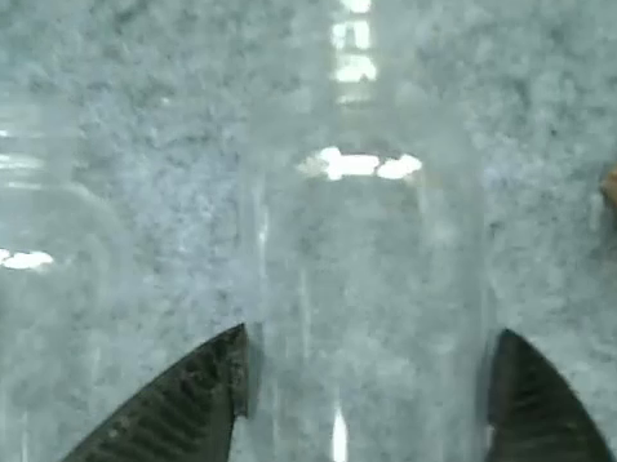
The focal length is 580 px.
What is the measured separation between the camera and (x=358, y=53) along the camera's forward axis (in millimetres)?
119

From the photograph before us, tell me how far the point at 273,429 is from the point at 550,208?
0.072m

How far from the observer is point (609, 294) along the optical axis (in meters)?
0.116

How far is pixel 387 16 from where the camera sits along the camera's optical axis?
0.387 feet

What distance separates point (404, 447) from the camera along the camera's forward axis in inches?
4.86

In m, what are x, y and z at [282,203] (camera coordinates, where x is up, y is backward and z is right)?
(0.006, -0.122, -0.006)

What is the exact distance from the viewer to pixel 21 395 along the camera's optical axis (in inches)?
5.24

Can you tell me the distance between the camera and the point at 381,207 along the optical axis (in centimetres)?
11.9

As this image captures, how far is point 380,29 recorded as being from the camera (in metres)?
0.118

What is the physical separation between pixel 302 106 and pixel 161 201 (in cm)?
3.7

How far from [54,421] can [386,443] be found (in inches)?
2.94

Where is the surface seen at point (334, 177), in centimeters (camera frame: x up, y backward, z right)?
(1.1, -12.0, 0.5)

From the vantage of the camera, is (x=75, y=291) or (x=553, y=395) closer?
(x=553, y=395)

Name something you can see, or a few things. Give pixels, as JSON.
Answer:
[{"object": "clear bottle", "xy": [363, 248]}]

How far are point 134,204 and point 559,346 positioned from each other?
0.307 feet

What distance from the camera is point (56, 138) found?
0.128m
